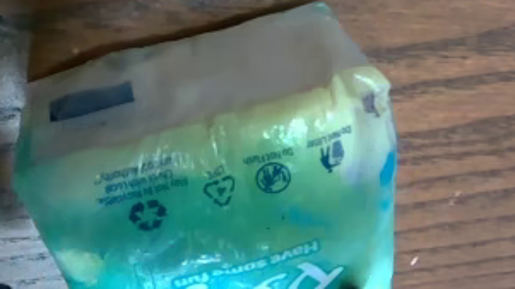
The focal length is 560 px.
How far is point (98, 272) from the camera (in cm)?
8.1
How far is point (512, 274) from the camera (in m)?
0.145
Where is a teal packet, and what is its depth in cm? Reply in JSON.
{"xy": [206, 151], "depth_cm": 7.5}
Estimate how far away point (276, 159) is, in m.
0.077
